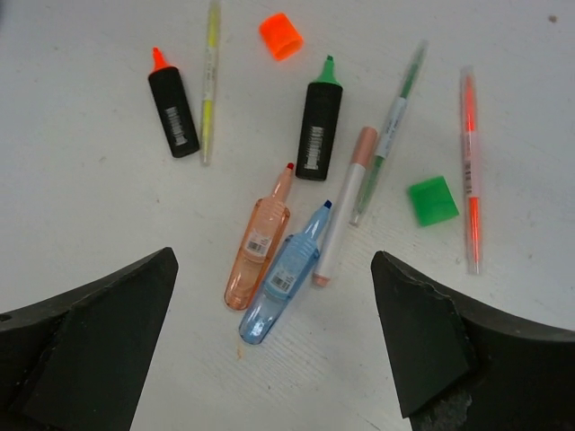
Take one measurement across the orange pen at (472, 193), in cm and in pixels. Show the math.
Physical size ~ 15.6 cm
Opposite edges: (467, 66), (476, 274)
Size in the image = sqrt((476 - 467)**2 + (274 - 66)**2) = 208 px
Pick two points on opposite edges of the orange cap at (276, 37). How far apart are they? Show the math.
Physical size ~ 2.6 cm
Opposite edges: (266, 44), (293, 27)
Size in the image = sqrt((293 - 266)**2 + (44 - 27)**2) = 32 px
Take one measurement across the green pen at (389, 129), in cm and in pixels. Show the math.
Physical size ~ 15.7 cm
Opposite edges: (353, 225), (424, 40)
Size in the image = sqrt((424 - 353)**2 + (225 - 40)**2) = 198 px
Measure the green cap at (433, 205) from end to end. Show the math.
Physical size ~ 3.0 cm
Opposite edges: (425, 180), (439, 221)
Size in the image = sqrt((439 - 425)**2 + (221 - 180)**2) = 43 px
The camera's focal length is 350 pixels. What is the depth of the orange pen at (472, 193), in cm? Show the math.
Distance from the camera = focal length * physical size / size in the image = 350 * 15.6 / 208 = 26.2 cm
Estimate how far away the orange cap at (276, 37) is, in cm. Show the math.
Distance from the camera = focal length * physical size / size in the image = 350 * 2.6 / 32 = 28.4 cm
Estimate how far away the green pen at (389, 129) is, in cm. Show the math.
Distance from the camera = focal length * physical size / size in the image = 350 * 15.7 / 198 = 27.8 cm
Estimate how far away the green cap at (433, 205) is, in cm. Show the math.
Distance from the camera = focal length * physical size / size in the image = 350 * 3.0 / 43 = 24.4 cm
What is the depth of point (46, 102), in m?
0.321
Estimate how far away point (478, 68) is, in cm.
26.4
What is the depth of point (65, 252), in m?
0.295
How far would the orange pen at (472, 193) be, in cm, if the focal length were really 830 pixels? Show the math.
Distance from the camera = focal length * physical size / size in the image = 830 * 15.6 / 208 = 62.2 cm
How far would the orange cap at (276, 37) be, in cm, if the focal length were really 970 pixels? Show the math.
Distance from the camera = focal length * physical size / size in the image = 970 * 2.6 / 32 = 78.8 cm
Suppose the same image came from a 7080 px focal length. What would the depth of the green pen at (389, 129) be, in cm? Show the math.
Distance from the camera = focal length * physical size / size in the image = 7080 * 15.7 / 198 = 561.4 cm
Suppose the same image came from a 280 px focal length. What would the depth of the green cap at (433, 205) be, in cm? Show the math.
Distance from the camera = focal length * physical size / size in the image = 280 * 3.0 / 43 = 19.5 cm
